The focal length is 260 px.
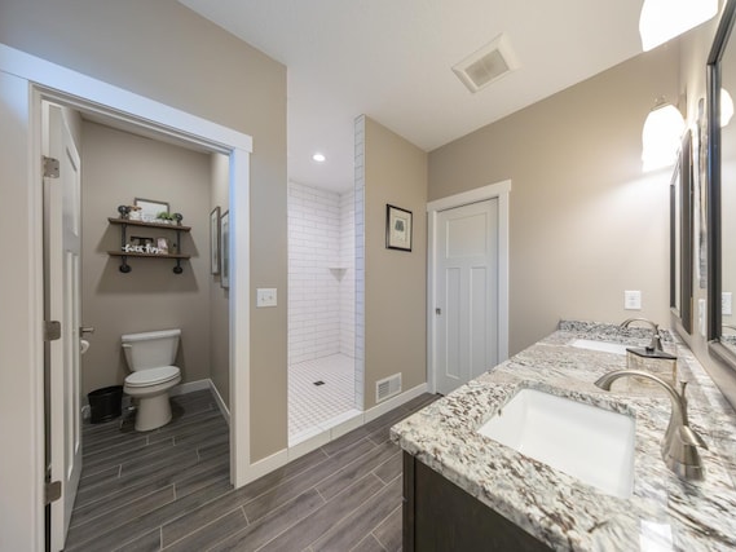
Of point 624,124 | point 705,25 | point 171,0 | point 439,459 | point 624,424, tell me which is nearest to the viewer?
point 439,459

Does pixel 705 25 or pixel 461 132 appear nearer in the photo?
pixel 705 25

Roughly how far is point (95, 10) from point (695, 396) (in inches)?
107

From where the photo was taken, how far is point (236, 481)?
1535mm

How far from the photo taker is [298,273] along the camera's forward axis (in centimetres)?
385

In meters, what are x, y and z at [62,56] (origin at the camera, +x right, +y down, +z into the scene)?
(-1.24, -0.90, 1.14)

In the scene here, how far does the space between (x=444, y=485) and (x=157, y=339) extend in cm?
280

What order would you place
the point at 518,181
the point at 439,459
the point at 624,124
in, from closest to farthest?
the point at 439,459 < the point at 624,124 < the point at 518,181

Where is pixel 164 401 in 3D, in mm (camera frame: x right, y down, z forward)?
(-1627, 1017, 2220)

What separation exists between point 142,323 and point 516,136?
3762mm

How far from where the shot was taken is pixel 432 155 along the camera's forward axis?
277 centimetres

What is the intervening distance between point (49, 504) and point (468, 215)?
10.1 ft

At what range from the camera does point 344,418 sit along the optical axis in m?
2.11

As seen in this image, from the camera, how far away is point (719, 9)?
812mm

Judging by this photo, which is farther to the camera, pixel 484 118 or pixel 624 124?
pixel 484 118

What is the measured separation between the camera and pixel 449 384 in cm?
262

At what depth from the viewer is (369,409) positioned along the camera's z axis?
2232 mm

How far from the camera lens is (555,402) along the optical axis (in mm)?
851

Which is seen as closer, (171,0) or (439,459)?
(439,459)

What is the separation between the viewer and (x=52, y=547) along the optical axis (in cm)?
117

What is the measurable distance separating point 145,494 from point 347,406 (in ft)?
4.48

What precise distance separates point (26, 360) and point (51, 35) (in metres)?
1.29

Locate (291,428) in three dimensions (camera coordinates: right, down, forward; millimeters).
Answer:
(-574, 1181, 2067)
